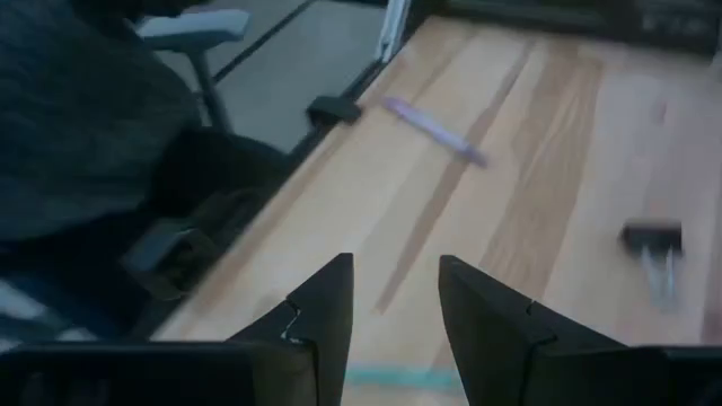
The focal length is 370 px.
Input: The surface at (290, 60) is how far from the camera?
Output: about 193.6 cm
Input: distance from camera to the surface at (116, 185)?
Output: about 45.8 cm
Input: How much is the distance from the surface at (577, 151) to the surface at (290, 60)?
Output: about 186.3 cm
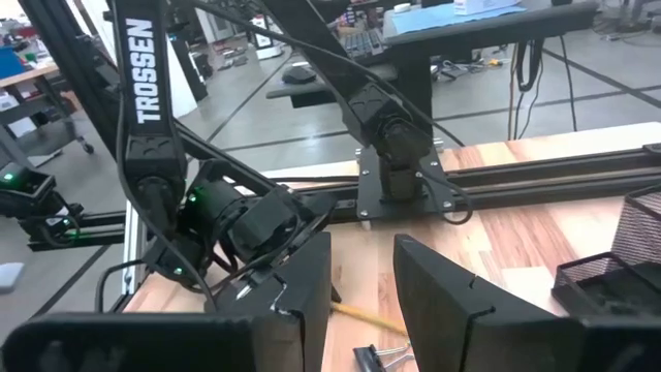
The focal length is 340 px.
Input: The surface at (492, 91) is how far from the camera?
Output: about 292.5 cm
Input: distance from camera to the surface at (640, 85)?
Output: about 249.2 cm
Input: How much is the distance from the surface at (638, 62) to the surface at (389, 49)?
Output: about 325.3 cm
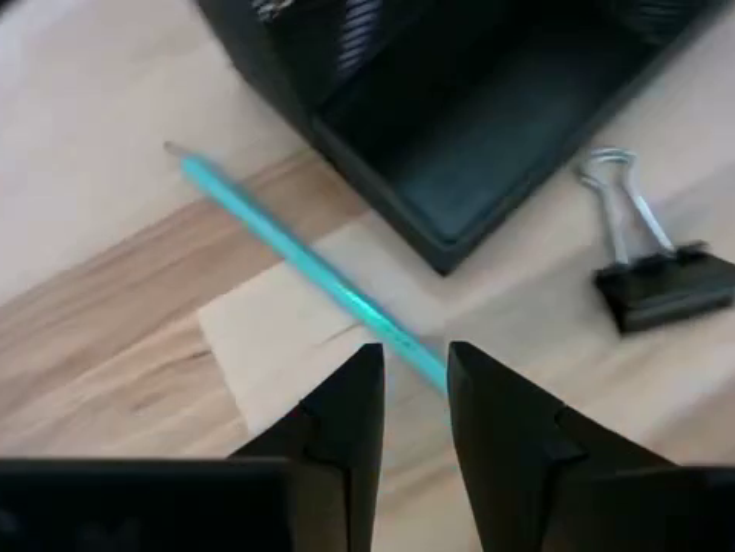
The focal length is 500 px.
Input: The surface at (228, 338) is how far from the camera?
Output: about 15.7 cm
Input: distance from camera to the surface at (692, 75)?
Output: about 15.8 cm
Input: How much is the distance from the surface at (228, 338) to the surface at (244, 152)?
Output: about 6.3 cm
